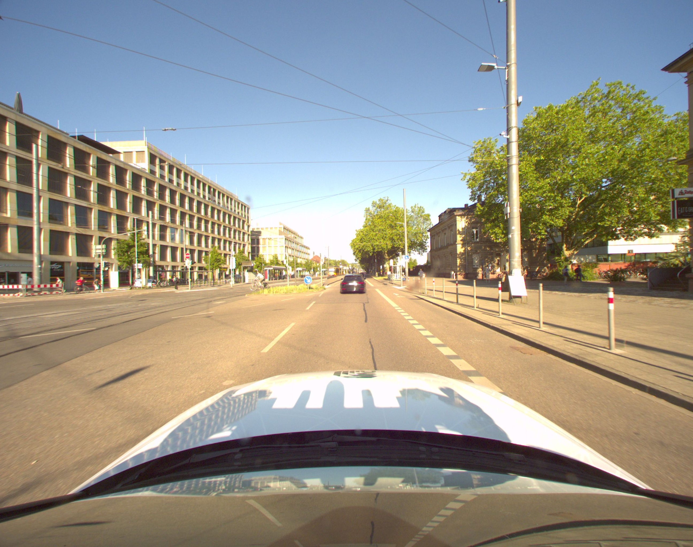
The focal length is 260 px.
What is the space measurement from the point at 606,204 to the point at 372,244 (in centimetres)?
3698

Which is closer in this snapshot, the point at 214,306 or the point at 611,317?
the point at 611,317

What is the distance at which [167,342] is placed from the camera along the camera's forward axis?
19.4 feet

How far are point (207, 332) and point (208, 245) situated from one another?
2506 inches

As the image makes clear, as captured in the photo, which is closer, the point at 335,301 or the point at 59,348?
the point at 59,348

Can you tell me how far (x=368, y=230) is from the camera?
54020 millimetres

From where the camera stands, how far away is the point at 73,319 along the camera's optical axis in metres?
9.41

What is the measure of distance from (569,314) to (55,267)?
4867 centimetres

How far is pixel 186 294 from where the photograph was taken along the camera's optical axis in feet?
69.5

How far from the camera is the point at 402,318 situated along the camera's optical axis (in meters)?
8.68

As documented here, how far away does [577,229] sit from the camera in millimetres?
30608

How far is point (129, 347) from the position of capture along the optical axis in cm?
554

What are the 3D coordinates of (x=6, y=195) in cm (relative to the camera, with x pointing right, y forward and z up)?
(-3619, 2718, 789)

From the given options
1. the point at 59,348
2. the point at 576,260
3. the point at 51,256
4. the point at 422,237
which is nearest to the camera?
the point at 59,348

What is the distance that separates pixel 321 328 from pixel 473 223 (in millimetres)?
37666

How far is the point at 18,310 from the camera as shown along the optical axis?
12.7m

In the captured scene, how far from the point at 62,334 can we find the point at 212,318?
11.7ft

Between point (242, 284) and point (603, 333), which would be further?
point (242, 284)

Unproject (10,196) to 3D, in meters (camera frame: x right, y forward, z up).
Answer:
(-35.96, 27.35, 7.87)

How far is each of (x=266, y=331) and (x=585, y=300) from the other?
12463 millimetres

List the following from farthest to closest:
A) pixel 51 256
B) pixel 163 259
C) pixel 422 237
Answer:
pixel 422 237 > pixel 163 259 > pixel 51 256

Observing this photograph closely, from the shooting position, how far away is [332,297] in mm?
16387

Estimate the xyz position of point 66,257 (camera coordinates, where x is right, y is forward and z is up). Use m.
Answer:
(-35.50, 32.28, 1.83)
